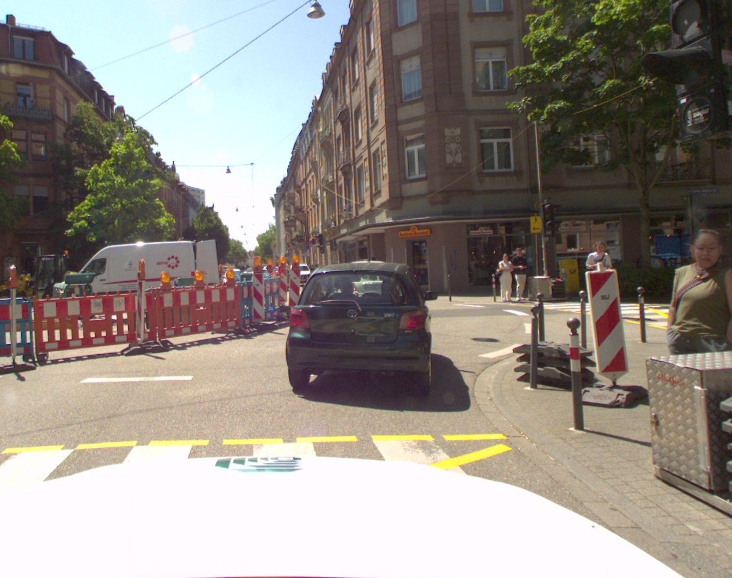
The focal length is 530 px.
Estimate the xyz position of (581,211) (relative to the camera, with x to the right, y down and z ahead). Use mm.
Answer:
(8536, -3220, 24140)

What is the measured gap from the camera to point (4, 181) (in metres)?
30.1

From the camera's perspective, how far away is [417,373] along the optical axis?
5.82 meters

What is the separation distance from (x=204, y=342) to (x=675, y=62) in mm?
8288

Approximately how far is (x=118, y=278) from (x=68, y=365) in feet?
40.8

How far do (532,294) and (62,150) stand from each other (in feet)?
106

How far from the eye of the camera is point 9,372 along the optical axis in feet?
24.5

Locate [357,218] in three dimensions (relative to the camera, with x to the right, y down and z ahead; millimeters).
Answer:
(-737, -4398, 33430)

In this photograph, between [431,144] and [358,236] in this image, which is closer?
[431,144]

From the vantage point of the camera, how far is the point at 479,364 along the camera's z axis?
8115 millimetres

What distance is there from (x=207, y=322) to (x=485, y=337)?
544cm

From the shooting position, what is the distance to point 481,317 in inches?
541

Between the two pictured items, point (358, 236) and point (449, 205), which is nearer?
point (449, 205)

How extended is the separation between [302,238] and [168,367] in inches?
2278

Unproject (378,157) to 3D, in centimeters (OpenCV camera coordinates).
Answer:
(48, -695, 2867)

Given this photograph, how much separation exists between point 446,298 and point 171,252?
34.9ft

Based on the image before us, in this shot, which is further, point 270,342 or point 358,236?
point 358,236

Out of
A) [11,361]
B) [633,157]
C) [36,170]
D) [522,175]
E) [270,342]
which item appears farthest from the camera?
[36,170]

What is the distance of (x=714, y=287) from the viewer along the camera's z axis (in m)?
4.25

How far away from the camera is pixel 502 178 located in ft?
81.0

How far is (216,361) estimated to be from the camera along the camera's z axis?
7817mm

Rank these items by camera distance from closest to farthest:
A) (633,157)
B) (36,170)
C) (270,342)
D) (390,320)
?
(390,320)
(270,342)
(633,157)
(36,170)

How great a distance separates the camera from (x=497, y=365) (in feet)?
26.3
